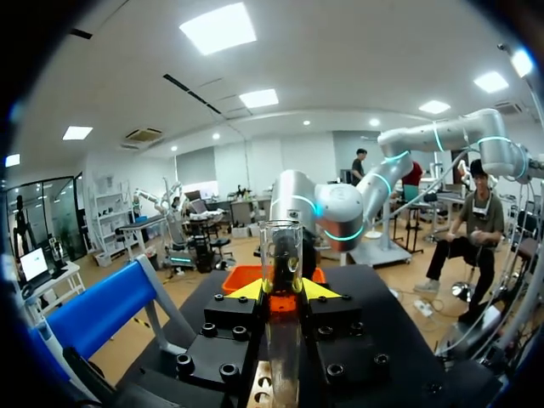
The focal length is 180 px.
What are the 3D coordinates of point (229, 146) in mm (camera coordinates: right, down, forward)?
(-1583, -2035, 5147)

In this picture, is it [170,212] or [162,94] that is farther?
[170,212]

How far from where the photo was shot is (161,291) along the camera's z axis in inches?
9.45

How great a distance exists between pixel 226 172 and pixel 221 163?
35.1 cm

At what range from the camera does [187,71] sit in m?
1.459

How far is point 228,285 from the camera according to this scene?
0.495 meters

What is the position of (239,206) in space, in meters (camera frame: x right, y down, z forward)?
(-0.921, -0.127, 3.969)

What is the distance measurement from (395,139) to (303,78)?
2.400m

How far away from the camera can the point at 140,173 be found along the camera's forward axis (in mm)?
3957

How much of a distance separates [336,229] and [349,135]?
552.3 centimetres

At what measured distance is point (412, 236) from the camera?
262.0cm

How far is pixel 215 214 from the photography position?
7.457 ft

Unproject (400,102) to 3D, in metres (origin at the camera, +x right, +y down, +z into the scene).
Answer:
(2.475, -2.275, 2.582)

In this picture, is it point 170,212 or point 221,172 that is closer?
point 170,212

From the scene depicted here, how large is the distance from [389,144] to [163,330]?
2.976 ft

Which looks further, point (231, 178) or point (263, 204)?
point (231, 178)

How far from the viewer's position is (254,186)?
522.2 cm

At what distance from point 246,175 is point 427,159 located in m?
5.946

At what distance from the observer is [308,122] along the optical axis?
13.420 feet

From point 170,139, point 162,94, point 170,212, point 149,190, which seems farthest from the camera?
point 149,190

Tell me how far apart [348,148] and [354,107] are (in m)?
1.851

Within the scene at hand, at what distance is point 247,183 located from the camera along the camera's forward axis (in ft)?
17.358

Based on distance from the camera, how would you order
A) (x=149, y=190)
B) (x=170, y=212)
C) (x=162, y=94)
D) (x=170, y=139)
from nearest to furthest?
(x=162, y=94), (x=170, y=212), (x=170, y=139), (x=149, y=190)
